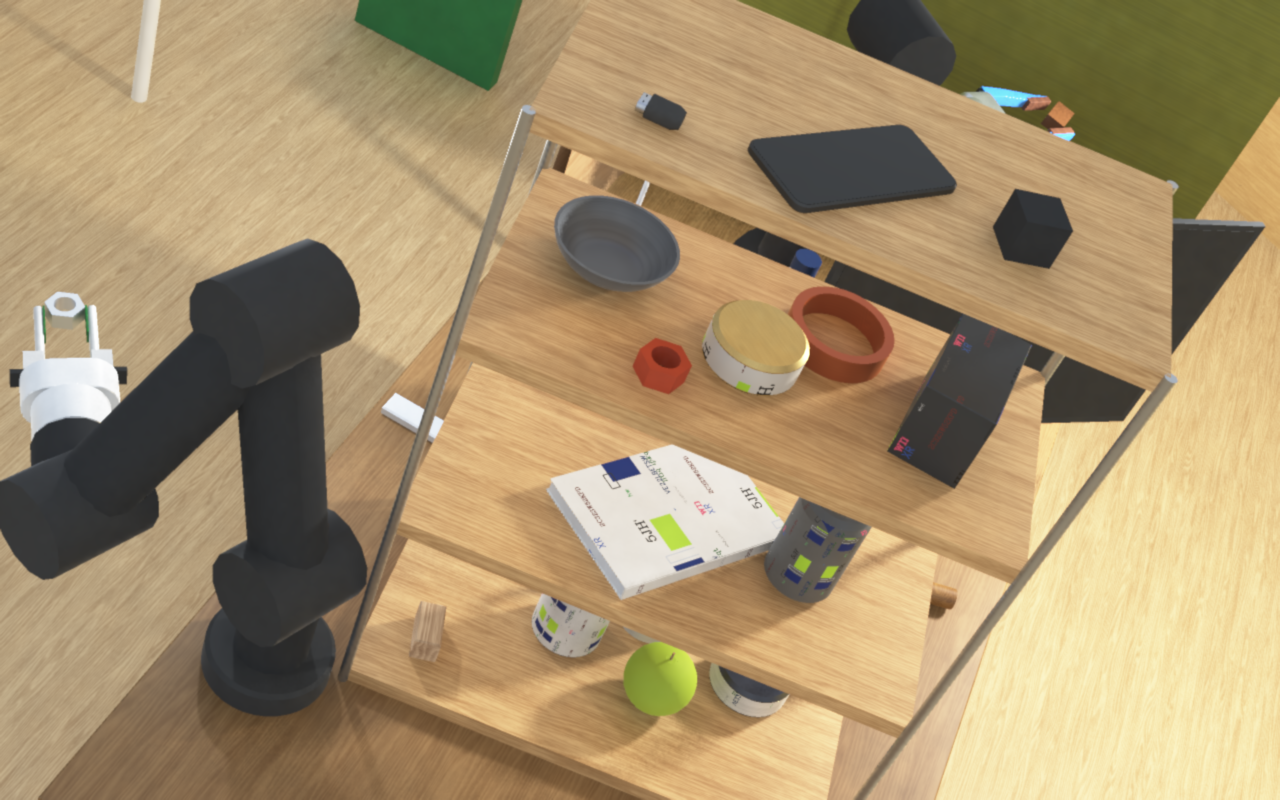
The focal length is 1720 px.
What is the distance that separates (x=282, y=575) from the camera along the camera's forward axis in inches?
59.06

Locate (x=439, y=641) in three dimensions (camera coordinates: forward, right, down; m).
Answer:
(1.673, -0.195, 0.235)

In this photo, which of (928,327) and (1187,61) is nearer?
(928,327)

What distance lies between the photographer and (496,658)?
1.717 m

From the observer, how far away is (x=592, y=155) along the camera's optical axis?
1.214 metres

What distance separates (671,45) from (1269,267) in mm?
2987

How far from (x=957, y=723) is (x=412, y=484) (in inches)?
27.43

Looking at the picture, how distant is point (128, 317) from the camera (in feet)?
9.018

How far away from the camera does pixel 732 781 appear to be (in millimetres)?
1702

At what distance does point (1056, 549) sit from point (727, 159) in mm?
1985

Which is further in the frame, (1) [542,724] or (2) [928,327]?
(1) [542,724]

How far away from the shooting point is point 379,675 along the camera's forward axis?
65.34 inches

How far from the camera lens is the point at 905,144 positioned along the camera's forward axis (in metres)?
1.308

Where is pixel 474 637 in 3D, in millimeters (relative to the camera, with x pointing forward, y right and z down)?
(1726, -166, 238)

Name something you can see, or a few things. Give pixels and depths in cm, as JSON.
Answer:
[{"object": "plug", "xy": [661, 111], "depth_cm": 122.9}]

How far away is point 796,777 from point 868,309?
1.681 feet

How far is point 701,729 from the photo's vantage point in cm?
173.4

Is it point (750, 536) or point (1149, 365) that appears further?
point (750, 536)
